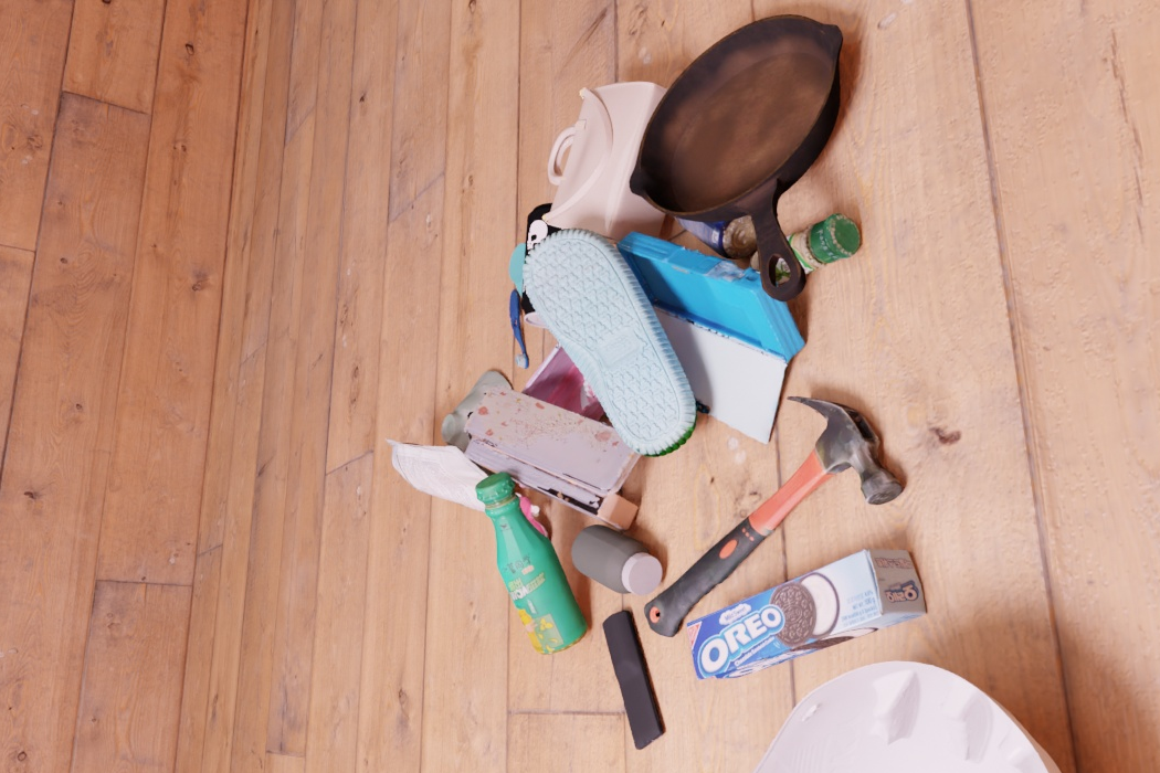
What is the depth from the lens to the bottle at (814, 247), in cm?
94.1
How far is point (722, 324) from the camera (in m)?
1.006
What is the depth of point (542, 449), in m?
1.109
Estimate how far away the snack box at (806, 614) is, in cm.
86.7
